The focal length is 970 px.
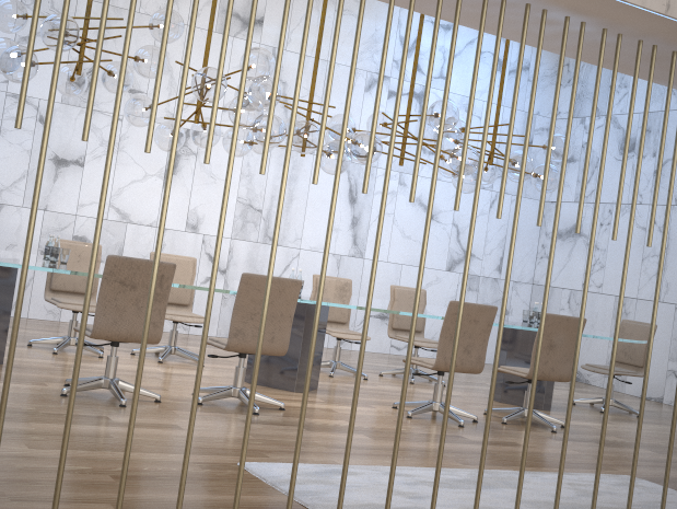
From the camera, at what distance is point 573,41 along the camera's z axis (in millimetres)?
5153

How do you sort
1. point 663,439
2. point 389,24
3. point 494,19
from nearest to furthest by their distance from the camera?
point 389,24, point 494,19, point 663,439

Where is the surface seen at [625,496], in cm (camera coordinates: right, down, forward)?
(173, 146, 604)

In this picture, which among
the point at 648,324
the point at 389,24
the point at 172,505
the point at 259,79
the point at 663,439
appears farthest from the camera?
the point at 648,324

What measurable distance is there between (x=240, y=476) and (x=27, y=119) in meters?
8.00

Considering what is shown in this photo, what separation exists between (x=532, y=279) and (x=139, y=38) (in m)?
6.88

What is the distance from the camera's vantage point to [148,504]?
426 cm

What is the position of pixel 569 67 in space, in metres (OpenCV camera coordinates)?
(3.44, -2.80, 14.61)

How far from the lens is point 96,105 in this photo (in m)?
11.2

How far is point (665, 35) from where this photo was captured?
4.82 metres

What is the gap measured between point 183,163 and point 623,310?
614cm

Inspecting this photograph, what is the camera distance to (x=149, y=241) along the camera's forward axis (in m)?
11.6

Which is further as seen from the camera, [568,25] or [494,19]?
[494,19]

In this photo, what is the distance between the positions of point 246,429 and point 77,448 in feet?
5.36

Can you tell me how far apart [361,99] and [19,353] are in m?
6.41

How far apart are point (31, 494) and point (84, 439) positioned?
3.92 feet

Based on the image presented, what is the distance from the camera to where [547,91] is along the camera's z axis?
1462cm

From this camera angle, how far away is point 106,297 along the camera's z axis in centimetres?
645

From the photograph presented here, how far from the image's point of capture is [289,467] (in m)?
5.35

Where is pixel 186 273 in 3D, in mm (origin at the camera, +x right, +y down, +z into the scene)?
(-1511, 184, 9575)

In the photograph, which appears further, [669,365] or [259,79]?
[669,365]

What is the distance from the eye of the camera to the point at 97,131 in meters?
11.2

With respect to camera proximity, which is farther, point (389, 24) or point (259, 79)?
point (259, 79)
